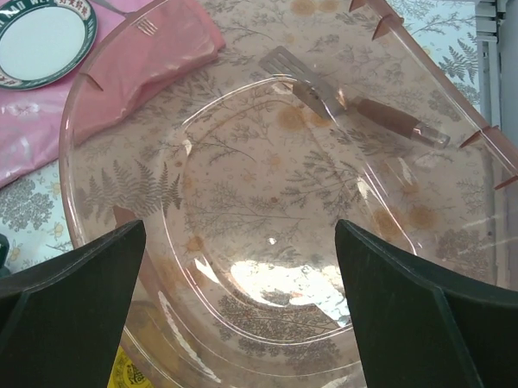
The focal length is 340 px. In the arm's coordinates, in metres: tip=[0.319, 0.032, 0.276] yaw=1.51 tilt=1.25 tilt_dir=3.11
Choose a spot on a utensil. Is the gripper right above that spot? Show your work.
Utensil: pixel (142, 23)
Spot straight below the gripper: (262, 285)
Offset right in the image ≈ -0.111 m
Offset up in the image ≈ 0.241 m
Image right, in the arm's axes = (cos(yaw), sin(yaw)) = (cos(1.51), sin(1.51)) = (0.061, 0.998)
Image up, in the arm's axes = (-sin(yaw), cos(yaw)) = (-0.998, 0.061)
Move = offset right × image right + offset up × image up = -0.111 × (0.061, 0.998) + 0.241 × (-0.998, 0.061) = (-0.247, -0.096) m
Goal = tip + move = (0.319, 0.032) + (-0.247, -0.096) = (0.072, -0.064) m
Distance to move = √((-0.247)² + (-0.096)²) = 0.265 m
Lined up (within 0.02 m)? 0.265 ≥ 0.02, so no
